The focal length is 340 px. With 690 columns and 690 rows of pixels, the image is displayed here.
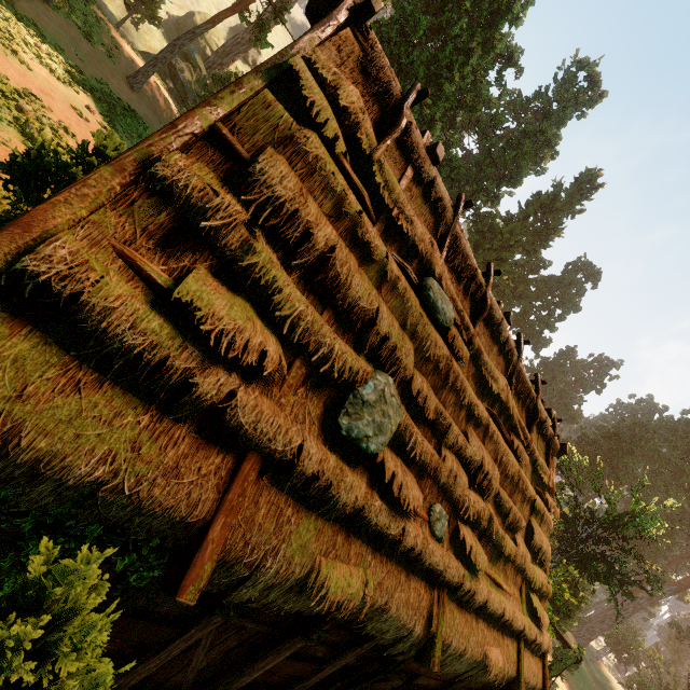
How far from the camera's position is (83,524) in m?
2.54

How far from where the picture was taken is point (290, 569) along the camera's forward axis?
10.2 feet

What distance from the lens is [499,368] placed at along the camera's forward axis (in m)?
7.84

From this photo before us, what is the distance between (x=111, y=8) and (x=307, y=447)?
51228 millimetres

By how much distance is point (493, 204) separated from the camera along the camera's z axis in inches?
1613

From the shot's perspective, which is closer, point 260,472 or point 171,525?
point 171,525

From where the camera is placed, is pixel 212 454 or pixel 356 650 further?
pixel 356 650

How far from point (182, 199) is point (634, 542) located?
73726 mm

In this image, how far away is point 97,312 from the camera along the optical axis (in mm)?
2078

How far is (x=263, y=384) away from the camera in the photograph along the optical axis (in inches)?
120

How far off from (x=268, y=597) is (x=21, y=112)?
13579mm

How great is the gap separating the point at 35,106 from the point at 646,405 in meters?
89.4

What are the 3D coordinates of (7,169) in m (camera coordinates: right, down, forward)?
(-6.56, -3.40, 6.70)

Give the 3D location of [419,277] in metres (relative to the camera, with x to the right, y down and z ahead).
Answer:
(1.18, -1.06, 5.44)

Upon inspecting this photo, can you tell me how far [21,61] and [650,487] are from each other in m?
75.5

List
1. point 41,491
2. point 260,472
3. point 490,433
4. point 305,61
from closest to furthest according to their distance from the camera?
point 41,491 < point 260,472 < point 305,61 < point 490,433

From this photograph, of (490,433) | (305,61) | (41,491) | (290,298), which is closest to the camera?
(41,491)

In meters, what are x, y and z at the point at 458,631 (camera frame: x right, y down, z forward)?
(1.74, 4.38, 5.28)

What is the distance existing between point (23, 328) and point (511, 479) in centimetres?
833

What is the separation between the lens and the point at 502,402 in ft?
25.0

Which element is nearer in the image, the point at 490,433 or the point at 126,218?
the point at 126,218

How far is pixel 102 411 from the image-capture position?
2.18 m

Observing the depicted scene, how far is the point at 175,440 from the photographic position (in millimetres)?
2486
